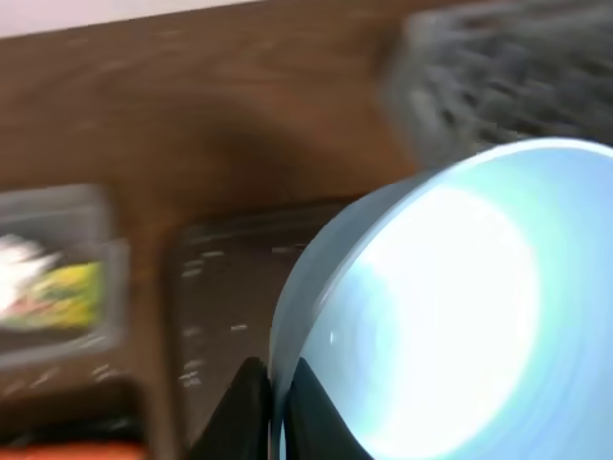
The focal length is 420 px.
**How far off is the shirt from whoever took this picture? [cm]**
I don't see any shirt in this image.

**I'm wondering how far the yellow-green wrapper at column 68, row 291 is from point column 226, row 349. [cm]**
roughly 15.8 centimetres

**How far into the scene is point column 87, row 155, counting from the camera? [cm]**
44.1 centimetres, roughly.

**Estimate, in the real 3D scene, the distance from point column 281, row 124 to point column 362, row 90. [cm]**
They're about 11.8 centimetres apart.

